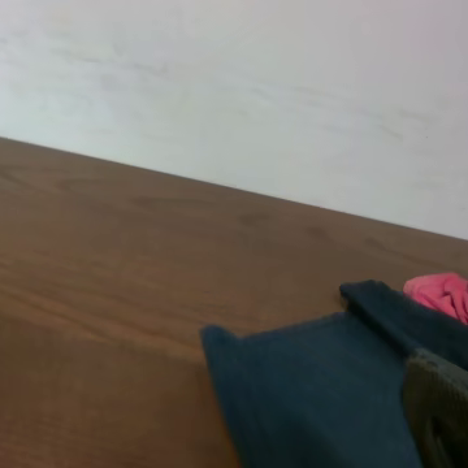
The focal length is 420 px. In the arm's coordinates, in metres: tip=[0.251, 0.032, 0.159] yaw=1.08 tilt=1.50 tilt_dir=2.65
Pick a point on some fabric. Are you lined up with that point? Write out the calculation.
Fabric: pixel (438, 291)
Where the gripper would land if lowered vertically: below the image
Offset right in the image ~ 0.281 m
Offset up in the image ~ 0.295 m
Image right, in the arm's axes = (cos(yaw), sin(yaw)) = (cos(1.08), sin(1.08)) = (0.471, 0.882)
Image up, in the arm's axes = (-sin(yaw), cos(yaw)) = (-0.882, 0.471)
Move = offset right * image right + offset up * image up = 0.281 * (0.471, 0.882) + 0.295 * (-0.882, 0.471) = (-0.128, 0.387) m
New position = tip + move = (0.251, 0.032) + (-0.128, 0.387) = (0.123, 0.419) m
Distance to move = sqrt((-0.128)**2 + 0.387**2) = 0.408 m
Lined up (within 0.02 m)? 0.408 >= 0.02, so no
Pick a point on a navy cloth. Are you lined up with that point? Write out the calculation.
Navy cloth: pixel (308, 376)
Where the gripper would land if lowered vertically: below the image
Offset right in the image ~ 0.111 m
Offset up in the image ~ 0.167 m
Image right, in the arm's axes = (cos(yaw), sin(yaw)) = (cos(1.08), sin(1.08)) = (0.471, 0.882)
Image up, in the arm's axes = (-sin(yaw), cos(yaw)) = (-0.882, 0.471)
Move = offset right * image right + offset up * image up = 0.111 * (0.471, 0.882) + 0.167 * (-0.882, 0.471) = (-0.095, 0.177) m
New position = tip + move = (0.251, 0.032) + (-0.095, 0.177) = (0.156, 0.209) m
Distance to move = sqrt((-0.095)**2 + 0.177**2) = 0.201 m
Lined up (within 0.02 m)? 0.201 >= 0.02, so no
